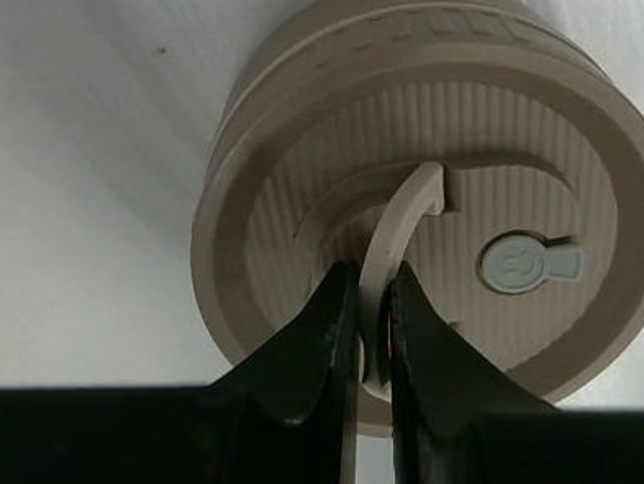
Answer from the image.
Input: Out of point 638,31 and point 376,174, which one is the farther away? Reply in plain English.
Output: Point 638,31.
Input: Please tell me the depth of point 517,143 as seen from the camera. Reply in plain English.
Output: 13.7 centimeters from the camera.
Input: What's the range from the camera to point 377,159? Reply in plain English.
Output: Around 13.8 centimeters.
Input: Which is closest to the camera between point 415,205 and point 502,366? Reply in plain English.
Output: Point 415,205, it seems.
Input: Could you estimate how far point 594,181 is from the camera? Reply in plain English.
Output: Approximately 14.3 centimeters.
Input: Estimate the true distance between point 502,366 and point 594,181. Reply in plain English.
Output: About 5.6 centimeters apart.
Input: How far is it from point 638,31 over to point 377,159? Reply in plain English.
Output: roughly 10.2 centimeters
